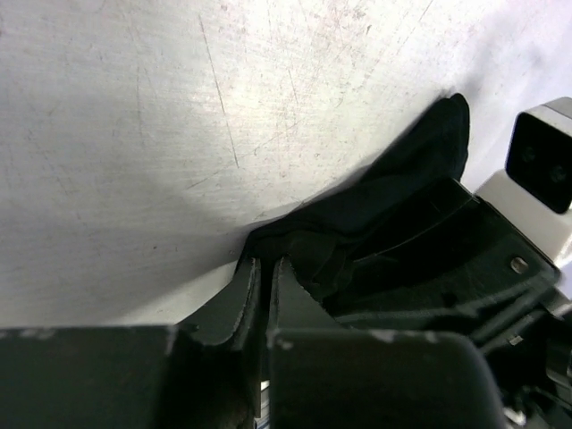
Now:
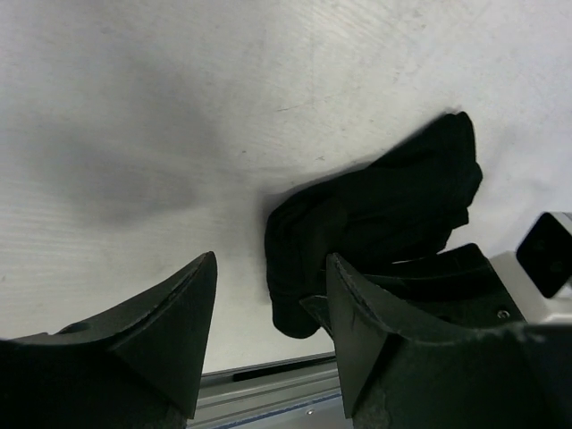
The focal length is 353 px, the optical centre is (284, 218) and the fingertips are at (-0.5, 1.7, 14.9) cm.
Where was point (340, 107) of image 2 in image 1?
[276, 154]
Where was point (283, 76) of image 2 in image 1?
[185, 145]
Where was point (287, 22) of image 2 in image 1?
[172, 75]
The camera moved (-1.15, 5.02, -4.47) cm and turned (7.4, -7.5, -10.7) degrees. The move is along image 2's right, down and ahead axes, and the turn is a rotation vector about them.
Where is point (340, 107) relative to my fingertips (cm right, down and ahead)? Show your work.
Same point in image 1: (276, 154)
Lens distortion: small
Without the rotation = (276, 154) rotated by (-7.4, 7.5, 10.7) degrees = (330, 204)
Disparity in y = 204 − 107 = 97 px
Pixels from centre = 204 − 218 = -14 px
Depth = (focal length × move down − pixels from centre × move ahead) / disparity = (353 × 5.02 − (-14) × (-4.47)) / 97 = (1772.06 − 62.58) / 97 = 1709.48 / 97 = 17.6 cm
Right of the camera = (x − centre x) × depth / focal length = (340 − 284) × 17.6 / 353 = 2.8 cm
Down from the camera = (y − centre y) × depth / focal length = (107 − 218) × 17.6 / 353 = -5.5 cm
From the fingertips = (right, down, depth) − fingertips = (2.8, -5.5, 17.6) − (-0.5, 1.7, 14.9) = (3.3, -7.2, 2.7) cm
Is that point where the fingertips would close? no
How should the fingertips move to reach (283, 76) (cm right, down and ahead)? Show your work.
Same point in image 1: (185, 145)
Lens distortion: small
Without the rotation = (185, 145) rotated by (-7.4, 7.5, 10.7) degrees = (245, 181)
Disparity in y = 181 − 76 = 105 px
Pixels from centre = 181 − 218 = -37 px
Depth = (focal length × move down − pixels from centre × move ahead) / disparity = (353 × 5.02 − (-37) × (-4.47)) / 105 = (1772.06 − 165.39) / 105 = 1606.67 / 105 = 15.3 cm
Right of the camera = (x − centre x) × depth / focal length = (283 − 284) × 15.3 / 353 = 0.0 cm
Down from the camera = (y − centre y) × depth / focal length = (76 − 218) × 15.3 / 353 = -6.2 cm
From the fingertips = (right, down, depth) − fingertips = (0.0, -6.2, 15.3) − (-0.5, 1.7, 14.9) = (0.5, -7.9, 0.4) cm
Is that point where the fingertips would close? no
